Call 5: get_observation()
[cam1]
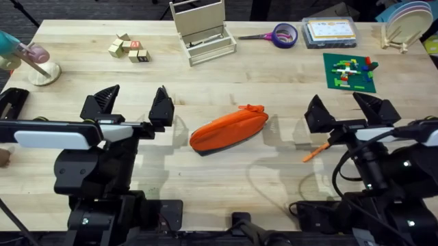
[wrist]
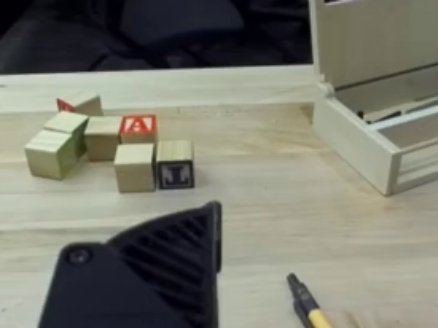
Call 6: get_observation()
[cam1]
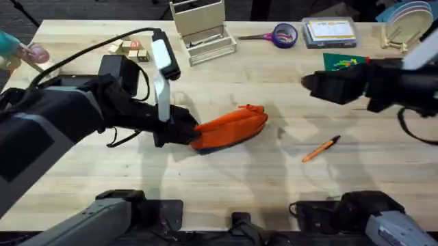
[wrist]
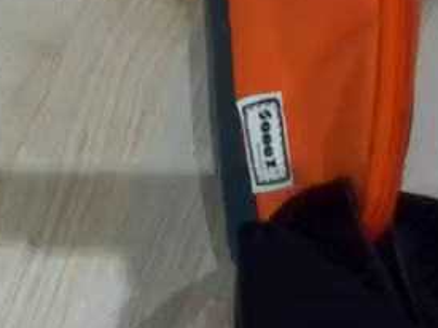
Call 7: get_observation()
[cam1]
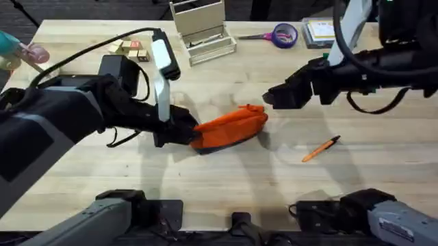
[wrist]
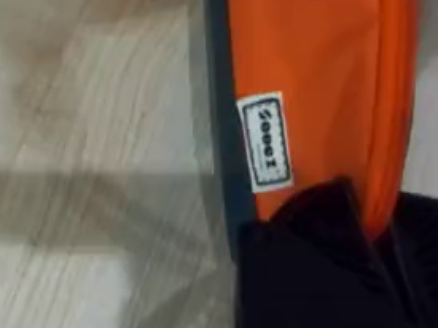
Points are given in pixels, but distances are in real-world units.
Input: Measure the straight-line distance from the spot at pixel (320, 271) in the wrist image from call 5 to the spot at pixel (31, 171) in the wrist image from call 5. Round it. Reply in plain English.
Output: That's roughly 11 in.
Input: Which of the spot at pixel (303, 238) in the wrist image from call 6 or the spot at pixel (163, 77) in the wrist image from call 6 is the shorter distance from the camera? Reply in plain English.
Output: The closer one is the spot at pixel (303, 238) in the wrist image from call 6.
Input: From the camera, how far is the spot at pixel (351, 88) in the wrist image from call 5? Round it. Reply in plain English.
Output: The depth is 21 in.
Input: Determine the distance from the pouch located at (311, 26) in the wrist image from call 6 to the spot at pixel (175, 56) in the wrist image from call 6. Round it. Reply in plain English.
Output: I get 4 in.
